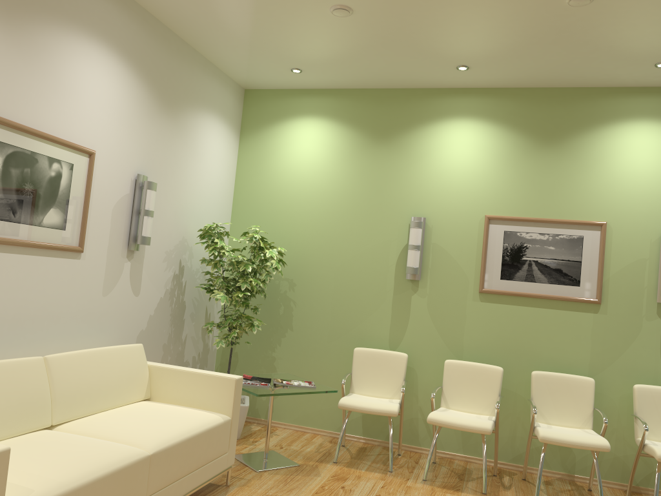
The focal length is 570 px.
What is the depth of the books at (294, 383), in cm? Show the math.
Edge pixels: (272, 382), (315, 384)
Physical size ≈ 33.6 cm
Apparent size = sqrt((315 - 272)^2 + (384 - 382)^2) = 43 px
Distance from the camera = focal length * physical size / apparent size = 570 * 33.6 / 43 = 445.4 cm
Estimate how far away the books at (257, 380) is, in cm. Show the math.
Edge pixels: (243, 379), (271, 382)
Physical size ≈ 22.0 cm
Apparent size = sqrt((271 - 243)^2 + (382 - 379)^2) = 28 px
Distance from the camera = focal length * physical size / apparent size = 570 * 22.0 / 28 = 447.9 cm
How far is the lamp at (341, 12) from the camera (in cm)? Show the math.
Edge pixels: (330, 10), (353, 10)
Physical size ≈ 15.8 cm
Apparent size = 353 - 330 = 23 px
Distance from the camera = focal length * physical size / apparent size = 570 * 15.8 / 23 = 391.6 cm
